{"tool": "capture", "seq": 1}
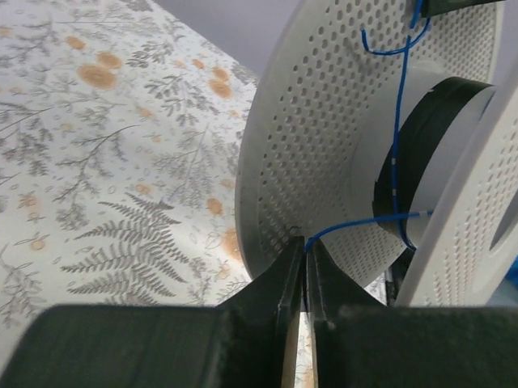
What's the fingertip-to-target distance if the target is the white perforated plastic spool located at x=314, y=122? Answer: roughly 5.1 cm
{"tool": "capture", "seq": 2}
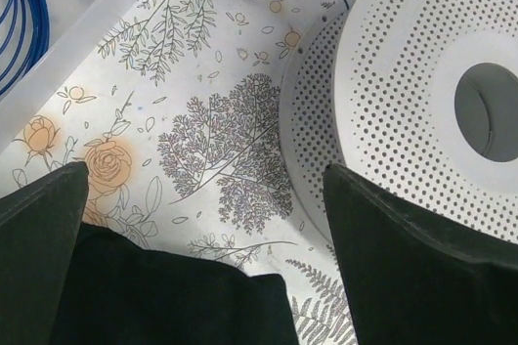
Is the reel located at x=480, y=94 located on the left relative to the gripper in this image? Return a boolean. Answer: false
